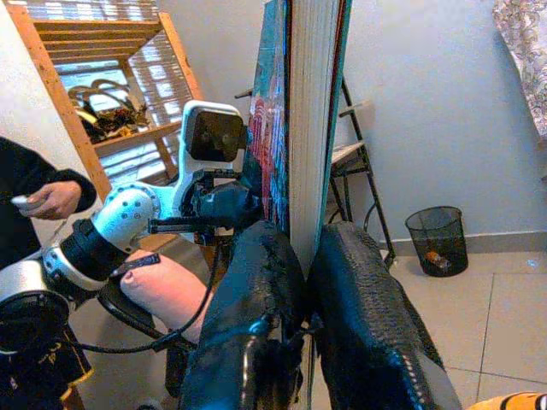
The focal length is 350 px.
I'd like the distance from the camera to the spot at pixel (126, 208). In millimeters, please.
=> 324 mm.
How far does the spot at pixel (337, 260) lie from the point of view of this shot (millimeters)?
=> 74 mm.
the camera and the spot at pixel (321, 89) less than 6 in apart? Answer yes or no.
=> Yes.
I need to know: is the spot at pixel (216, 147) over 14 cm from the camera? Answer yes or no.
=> Yes.
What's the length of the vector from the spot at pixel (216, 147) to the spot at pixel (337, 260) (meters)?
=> 0.226 m.
